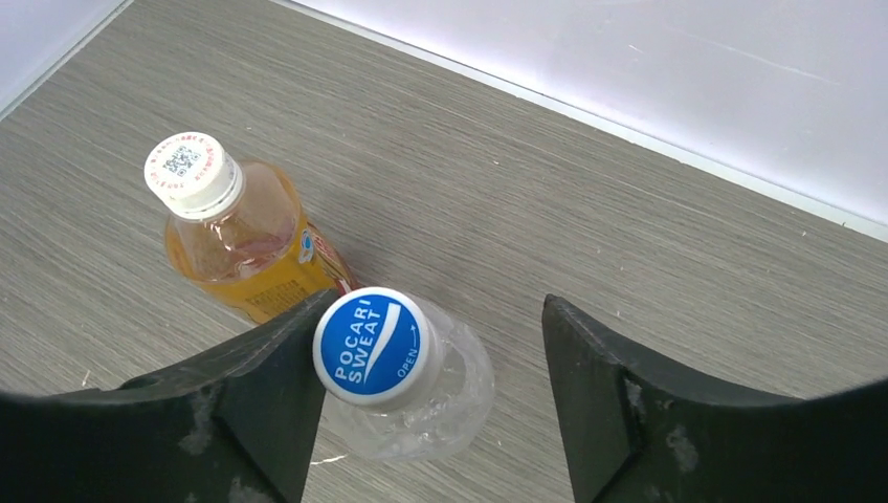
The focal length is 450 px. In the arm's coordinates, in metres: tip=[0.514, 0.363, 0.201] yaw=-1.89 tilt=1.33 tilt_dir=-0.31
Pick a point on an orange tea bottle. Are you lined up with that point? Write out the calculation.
Orange tea bottle: at (248, 248)
Where the gripper would land if lowered vertically: (450, 391)
Offset right in the image: about -0.082 m
Offset up in the image: about 0.035 m
Image right, in the arm's axes = (cos(yaw), sin(yaw)) = (cos(-1.89), sin(-1.89)) = (-0.314, -0.949)
Image up, in the arm's axes = (-sin(yaw), cos(yaw)) = (0.949, -0.314)
Move = offset right * image right + offset up * image up = -0.082 * (-0.314, -0.949) + 0.035 * (0.949, -0.314) = (0.059, 0.067) m
Goal = tip + move = (0.514, 0.363) + (0.059, 0.067) = (0.573, 0.430) m
Distance to move = sqrt(0.059^2 + 0.067^2) = 0.089 m
Lined up (within 0.02 m)? 0.089 >= 0.02, so no
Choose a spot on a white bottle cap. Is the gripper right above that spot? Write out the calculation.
White bottle cap: at (377, 351)
Where the gripper would land if lowered vertically: (450, 391)
Offset right in the image: about -0.012 m
Offset up in the image: about -0.023 m (as if seen from straight overhead; perspective puts the point's pixel above the landing spot)
Image right, in the arm's axes = (cos(yaw), sin(yaw)) = (cos(-1.89), sin(-1.89)) = (-0.314, -0.949)
Image up, in the arm's axes = (-sin(yaw), cos(yaw)) = (0.949, -0.314)
Move = offset right * image right + offset up * image up = -0.012 * (-0.314, -0.949) + (-0.023) * (0.949, -0.314) = (-0.018, 0.019) m
Goal = tip + move = (0.514, 0.363) + (-0.018, 0.019) = (0.496, 0.382) m
Distance to move = sqrt((-0.018)^2 + 0.019^2) = 0.026 m
Lined up (within 0.02 m)? 0.026 >= 0.02, so no
